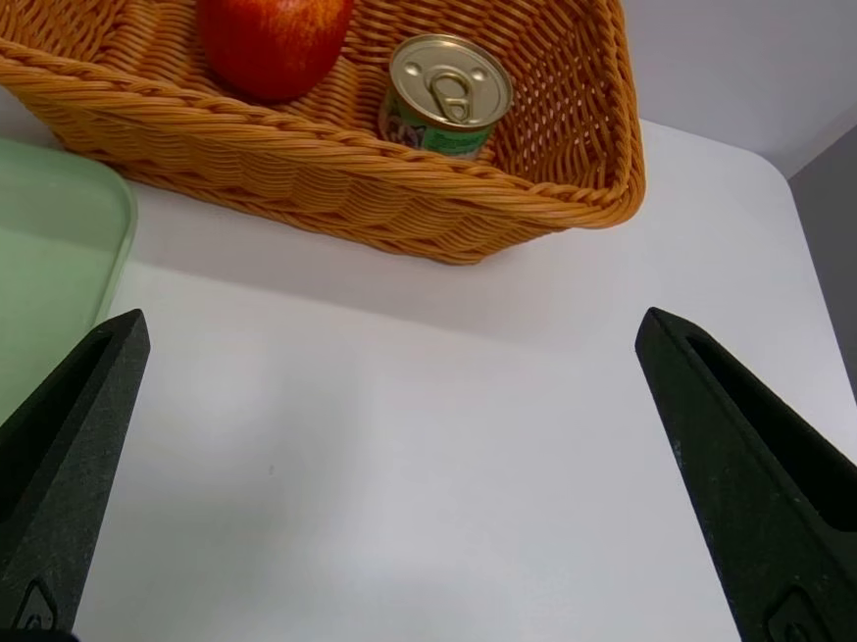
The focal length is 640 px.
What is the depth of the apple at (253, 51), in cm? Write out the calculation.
Physical size ~ 6.9 cm
Edges: (203, 51), (340, 51)
Size in the image = 340 - 203 = 137 px
Distance = focal length * physical size / size in the image = 640 * 6.9 / 137 = 32.2 cm
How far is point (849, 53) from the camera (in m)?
0.389
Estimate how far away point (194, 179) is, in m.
0.303
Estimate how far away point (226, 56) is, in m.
0.314
